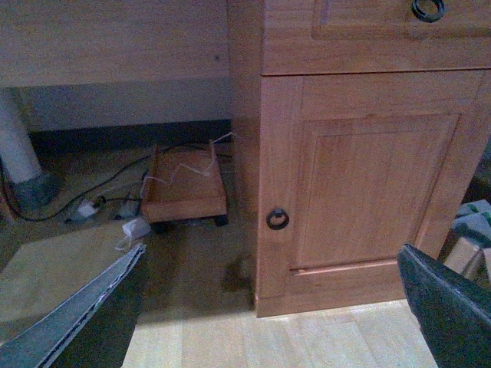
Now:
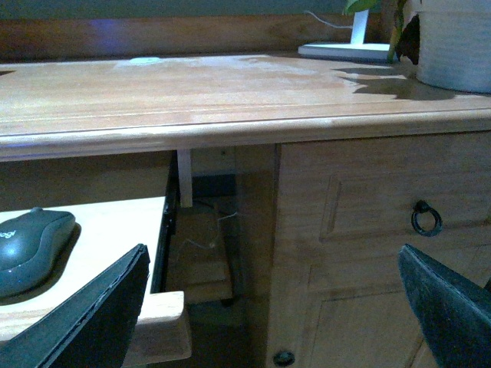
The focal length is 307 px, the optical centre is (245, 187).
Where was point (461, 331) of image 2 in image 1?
on the gripper
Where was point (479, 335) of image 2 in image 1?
on the gripper
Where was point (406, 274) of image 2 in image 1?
on the gripper
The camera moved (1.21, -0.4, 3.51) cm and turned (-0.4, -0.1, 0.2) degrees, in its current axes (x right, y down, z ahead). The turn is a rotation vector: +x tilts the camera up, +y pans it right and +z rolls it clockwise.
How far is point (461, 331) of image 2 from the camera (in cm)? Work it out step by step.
Match in image 1: it moves with the camera, so can't triangulate
Depth ≈ 7.6 cm
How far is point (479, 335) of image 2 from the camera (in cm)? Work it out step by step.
Match in image 1: it moves with the camera, so can't triangulate
Depth ≈ 7.1 cm
